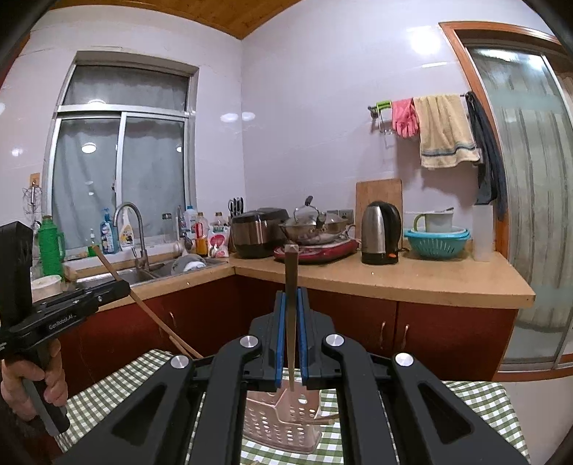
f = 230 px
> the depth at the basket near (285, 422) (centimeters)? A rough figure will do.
Relative to the camera, the basket near (285, 422) sits at a depth of 24cm.
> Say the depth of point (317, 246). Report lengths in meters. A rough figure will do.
Point (317, 246) sits 0.94m from the camera.
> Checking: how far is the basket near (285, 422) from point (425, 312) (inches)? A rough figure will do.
The distance of the basket near (285, 422) from point (425, 312) is about 18in.
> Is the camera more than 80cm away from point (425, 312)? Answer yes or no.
no
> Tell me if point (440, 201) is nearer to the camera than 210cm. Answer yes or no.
yes
